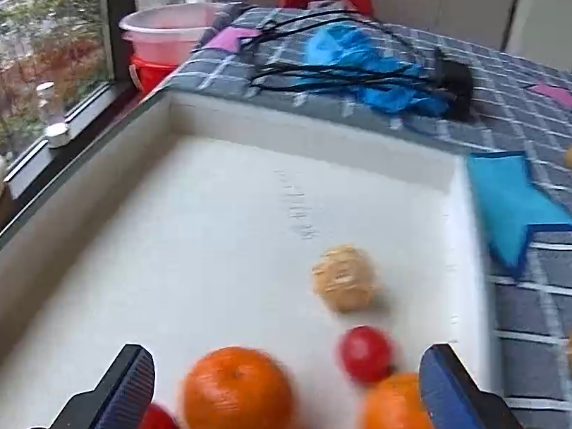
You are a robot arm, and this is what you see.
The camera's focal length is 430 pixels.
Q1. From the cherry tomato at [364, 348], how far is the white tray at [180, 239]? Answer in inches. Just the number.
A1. 4.4

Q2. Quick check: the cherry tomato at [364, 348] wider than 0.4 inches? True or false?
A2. true

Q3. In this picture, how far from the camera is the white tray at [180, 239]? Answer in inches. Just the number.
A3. 8.6

